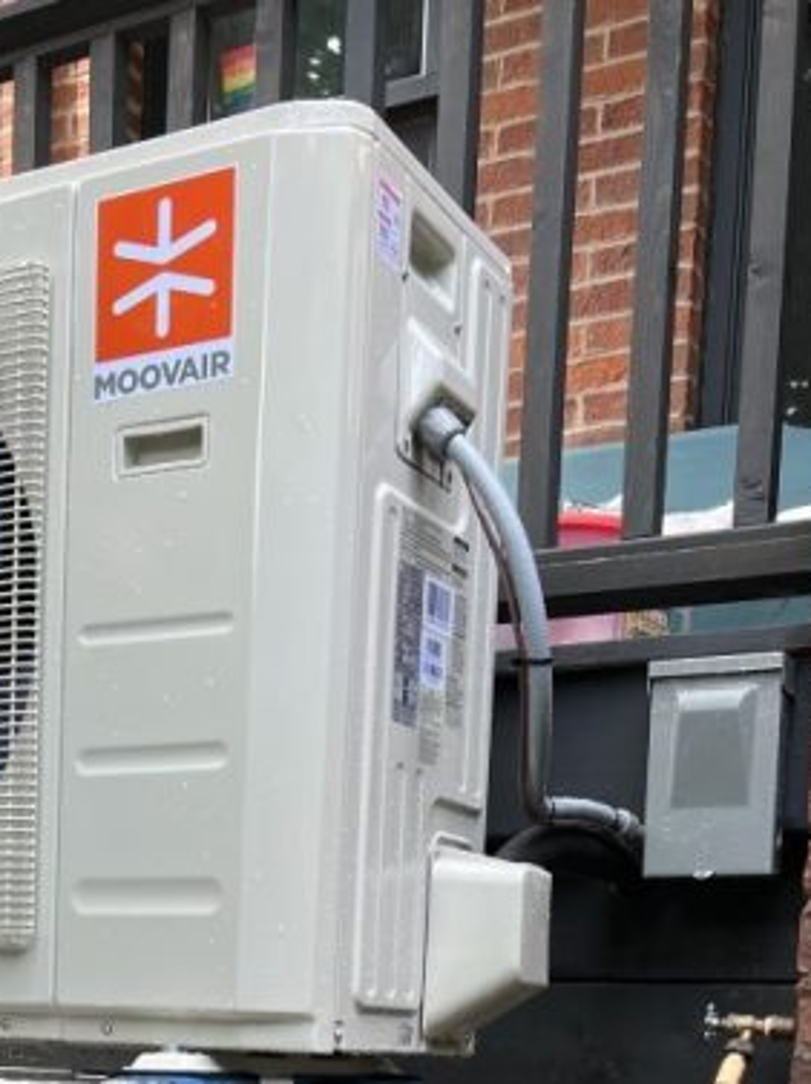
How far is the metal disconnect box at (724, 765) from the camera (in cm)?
218.9
